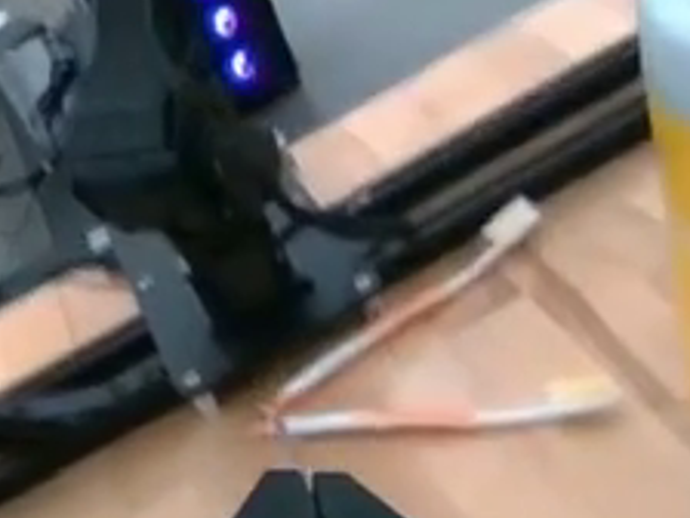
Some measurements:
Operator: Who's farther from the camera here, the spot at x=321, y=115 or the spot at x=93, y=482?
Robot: The spot at x=321, y=115
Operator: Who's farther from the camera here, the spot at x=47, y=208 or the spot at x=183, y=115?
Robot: The spot at x=47, y=208
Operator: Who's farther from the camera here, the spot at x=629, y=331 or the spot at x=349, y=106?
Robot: The spot at x=349, y=106
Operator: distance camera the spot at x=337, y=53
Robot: 2.74 m
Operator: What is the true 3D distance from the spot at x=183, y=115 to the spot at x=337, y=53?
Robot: 2.32 m
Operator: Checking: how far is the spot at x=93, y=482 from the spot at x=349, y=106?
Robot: 2.02 m
